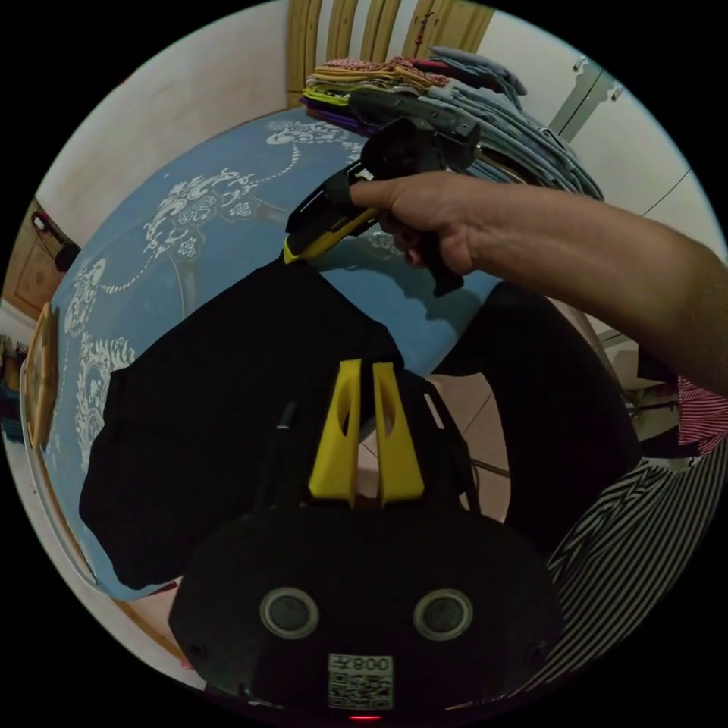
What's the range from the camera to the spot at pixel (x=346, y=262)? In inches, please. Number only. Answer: 12.7
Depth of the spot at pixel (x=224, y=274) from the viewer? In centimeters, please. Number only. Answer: 29.8
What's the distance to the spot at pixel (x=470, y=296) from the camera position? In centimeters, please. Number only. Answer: 34.2
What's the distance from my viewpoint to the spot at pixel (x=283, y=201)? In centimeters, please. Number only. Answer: 34.0
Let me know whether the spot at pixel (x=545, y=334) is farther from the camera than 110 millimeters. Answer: yes
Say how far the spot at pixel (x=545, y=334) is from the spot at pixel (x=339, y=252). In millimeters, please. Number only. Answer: 364
